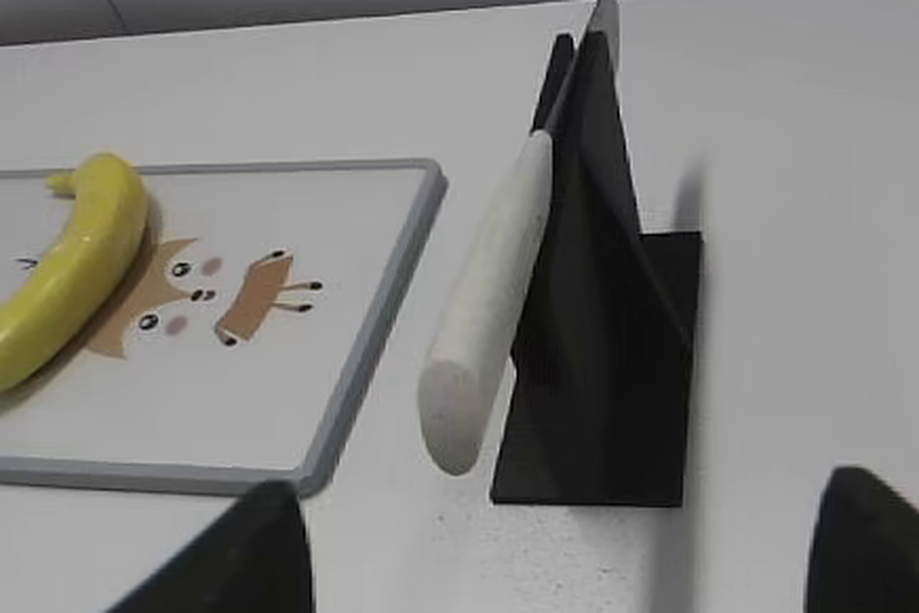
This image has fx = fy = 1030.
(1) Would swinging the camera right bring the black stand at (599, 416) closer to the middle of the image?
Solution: Yes.
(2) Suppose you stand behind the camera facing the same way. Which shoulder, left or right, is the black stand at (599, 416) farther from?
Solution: Left.
